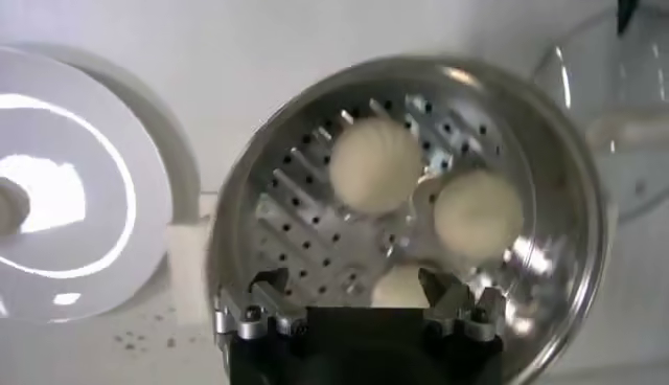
Please tell me the depth of the surface at (233, 48) as seen from the camera. Answer in cm.
Answer:
39.7 centimetres
Please tell me the depth of the surface at (358, 297) as seen from the camera. Answer in cm.
Answer:
33.5 centimetres
Please tell me the depth of the surface at (566, 274) as seen from the camera. Answer in cm.
Answer:
29.2 centimetres
Please tell me the depth of the surface at (307, 347) as seen from the camera. Answer in cm.
Answer:
13.7 centimetres
